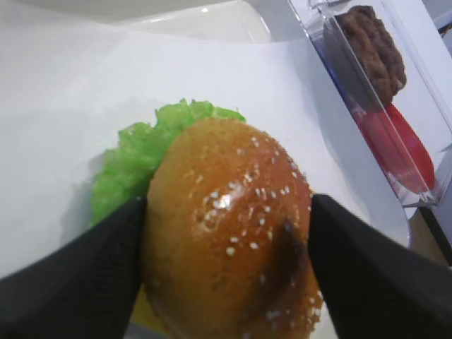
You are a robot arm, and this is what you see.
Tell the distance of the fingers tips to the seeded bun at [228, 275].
Distance is 1.0 inches.

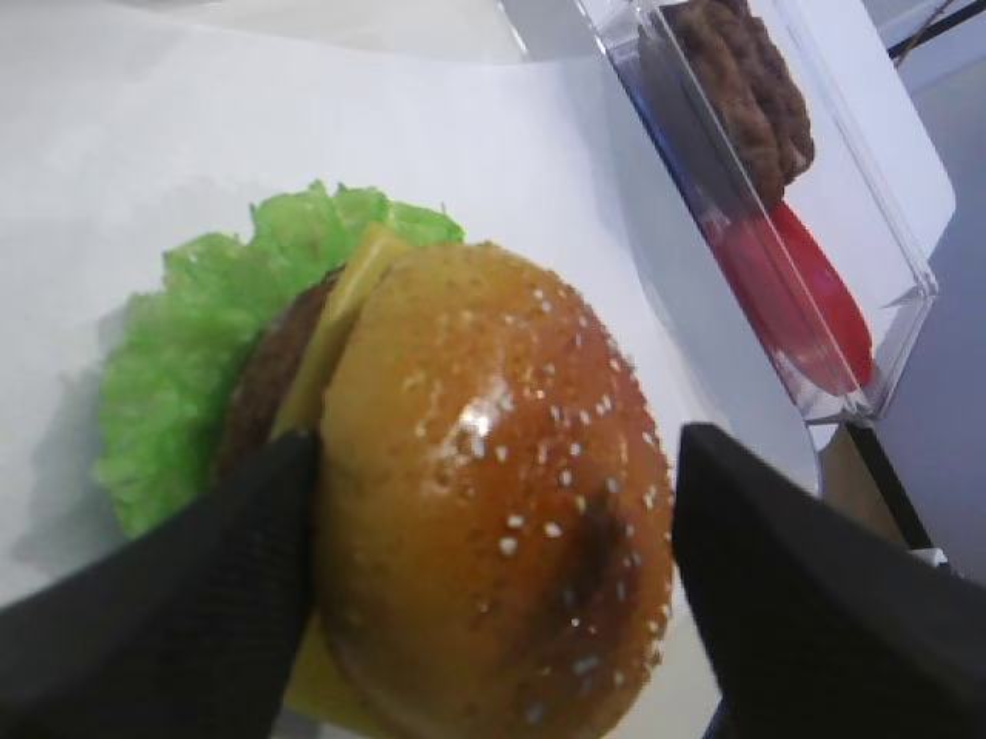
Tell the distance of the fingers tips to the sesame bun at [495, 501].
Distance is 0.9 inches.

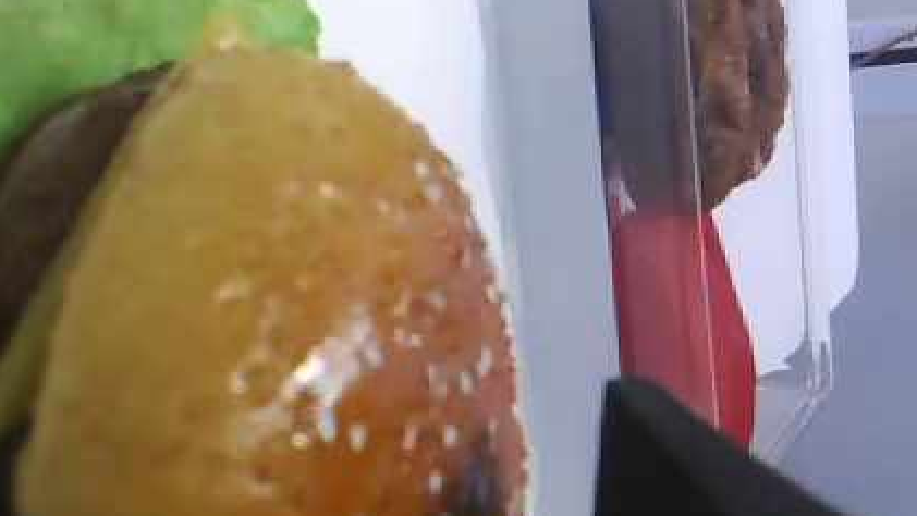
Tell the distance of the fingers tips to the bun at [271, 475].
Distance is 1.3 inches.

